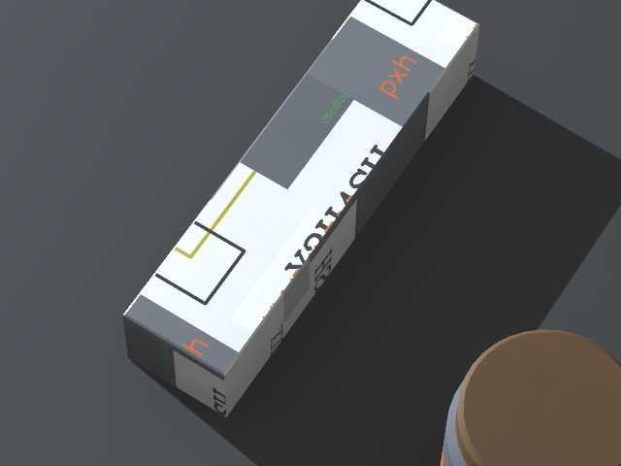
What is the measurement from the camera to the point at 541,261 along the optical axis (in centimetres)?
102.8

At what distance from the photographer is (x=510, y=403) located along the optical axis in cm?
88.6

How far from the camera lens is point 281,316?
990mm

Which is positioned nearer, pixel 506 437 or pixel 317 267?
pixel 506 437

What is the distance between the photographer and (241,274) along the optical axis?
3.212ft

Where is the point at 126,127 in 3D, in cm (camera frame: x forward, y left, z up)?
(105.5, 7.6, 4.4)

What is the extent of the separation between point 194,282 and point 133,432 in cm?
6.5

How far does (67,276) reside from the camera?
1.023 metres

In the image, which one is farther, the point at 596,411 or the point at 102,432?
the point at 102,432

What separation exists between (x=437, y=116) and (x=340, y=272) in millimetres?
79

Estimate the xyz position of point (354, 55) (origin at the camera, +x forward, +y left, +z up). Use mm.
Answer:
(1025, -18, 71)

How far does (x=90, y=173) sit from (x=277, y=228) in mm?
98

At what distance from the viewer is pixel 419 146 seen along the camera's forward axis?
3.440ft

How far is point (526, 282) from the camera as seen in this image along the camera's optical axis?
102.4 cm

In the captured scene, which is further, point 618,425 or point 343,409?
point 343,409

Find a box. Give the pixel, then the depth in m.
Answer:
(299,197), 0.995 m

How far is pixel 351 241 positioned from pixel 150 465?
125 millimetres

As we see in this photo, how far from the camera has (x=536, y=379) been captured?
890 millimetres
